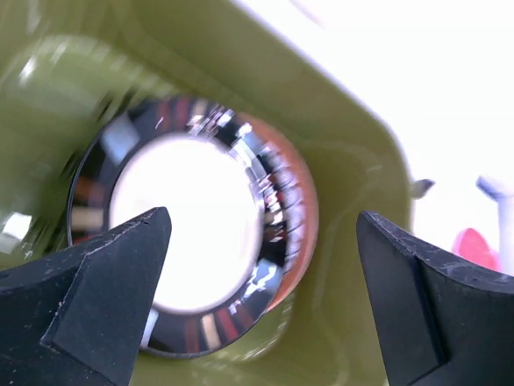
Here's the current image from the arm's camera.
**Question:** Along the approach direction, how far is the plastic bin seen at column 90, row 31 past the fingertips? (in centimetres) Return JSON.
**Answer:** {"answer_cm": 20.9}

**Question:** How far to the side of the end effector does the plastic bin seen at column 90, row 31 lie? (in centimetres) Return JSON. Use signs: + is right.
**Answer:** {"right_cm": -15.8}

